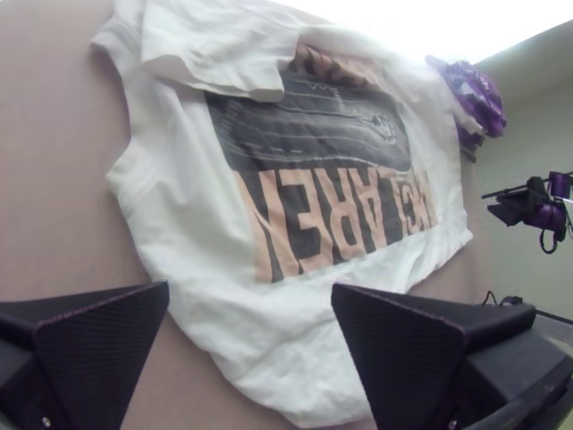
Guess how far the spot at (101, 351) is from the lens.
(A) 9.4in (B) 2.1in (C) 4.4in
B
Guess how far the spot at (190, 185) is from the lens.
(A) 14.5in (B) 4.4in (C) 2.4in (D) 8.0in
D
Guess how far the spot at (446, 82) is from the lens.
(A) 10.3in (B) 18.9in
B
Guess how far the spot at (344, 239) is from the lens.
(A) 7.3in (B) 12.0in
B
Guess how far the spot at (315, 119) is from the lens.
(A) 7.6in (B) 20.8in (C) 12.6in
C
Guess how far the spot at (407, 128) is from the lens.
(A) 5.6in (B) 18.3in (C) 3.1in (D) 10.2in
B
